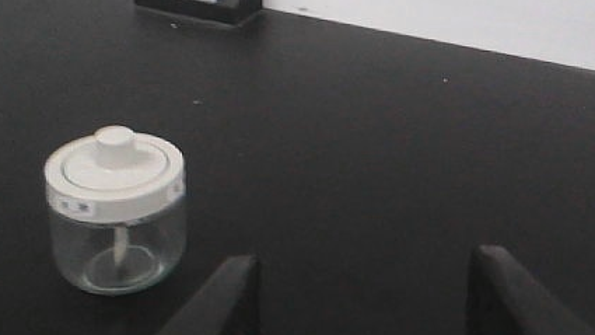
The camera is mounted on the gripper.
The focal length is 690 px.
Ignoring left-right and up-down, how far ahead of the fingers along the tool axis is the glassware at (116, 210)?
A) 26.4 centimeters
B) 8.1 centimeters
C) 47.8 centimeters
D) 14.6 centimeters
A
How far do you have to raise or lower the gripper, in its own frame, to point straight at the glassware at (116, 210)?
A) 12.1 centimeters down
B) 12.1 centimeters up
A
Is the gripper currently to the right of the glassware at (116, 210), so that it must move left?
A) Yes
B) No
A
